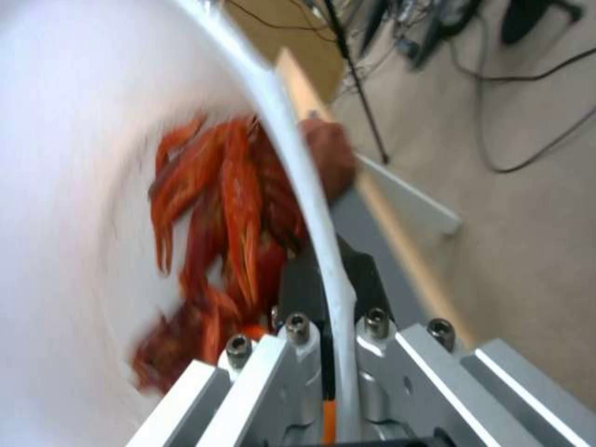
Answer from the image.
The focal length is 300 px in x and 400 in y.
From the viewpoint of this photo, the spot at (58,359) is 186 mm away.
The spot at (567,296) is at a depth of 764 mm.
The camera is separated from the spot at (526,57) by 1018 mm.
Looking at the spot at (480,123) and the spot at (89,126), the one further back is the spot at (480,123).
